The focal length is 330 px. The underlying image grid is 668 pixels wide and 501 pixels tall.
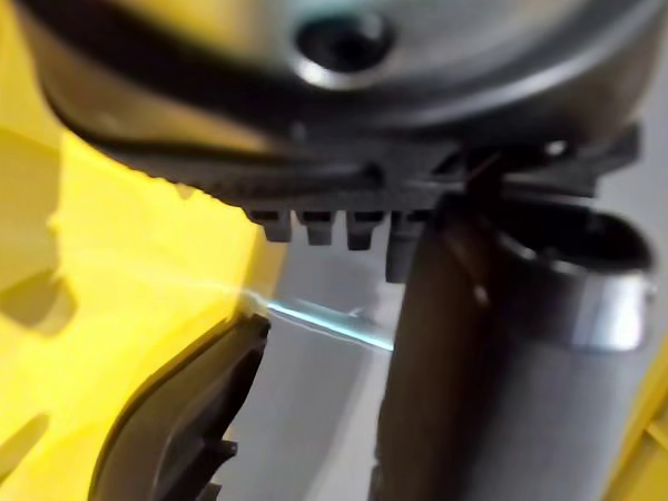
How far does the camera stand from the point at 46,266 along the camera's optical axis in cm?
11.3

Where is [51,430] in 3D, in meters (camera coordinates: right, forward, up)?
(-0.107, 0.124, -0.068)

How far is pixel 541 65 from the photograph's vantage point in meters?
0.04

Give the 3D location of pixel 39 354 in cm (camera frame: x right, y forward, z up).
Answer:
(-10.5, 11.9, -3.7)

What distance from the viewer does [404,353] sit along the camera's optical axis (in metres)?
0.06

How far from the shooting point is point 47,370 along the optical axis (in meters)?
0.12

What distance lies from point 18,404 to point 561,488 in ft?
0.50

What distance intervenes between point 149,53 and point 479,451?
0.07m

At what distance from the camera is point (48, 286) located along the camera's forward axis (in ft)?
0.38

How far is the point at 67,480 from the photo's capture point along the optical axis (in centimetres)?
14.4

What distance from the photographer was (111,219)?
13.7 cm

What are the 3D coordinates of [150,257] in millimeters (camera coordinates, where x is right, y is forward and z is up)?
(-90, 167, -4)

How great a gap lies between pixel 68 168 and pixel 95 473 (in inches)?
7.06

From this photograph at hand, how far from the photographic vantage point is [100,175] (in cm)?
12.6

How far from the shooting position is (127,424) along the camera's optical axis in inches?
8.02

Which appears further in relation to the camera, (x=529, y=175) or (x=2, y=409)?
(x=2, y=409)

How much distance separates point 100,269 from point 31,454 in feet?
0.23

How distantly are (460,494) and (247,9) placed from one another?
7.3cm

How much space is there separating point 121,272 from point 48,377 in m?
0.05

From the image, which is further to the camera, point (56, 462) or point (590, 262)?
point (56, 462)

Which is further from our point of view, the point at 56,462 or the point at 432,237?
the point at 56,462
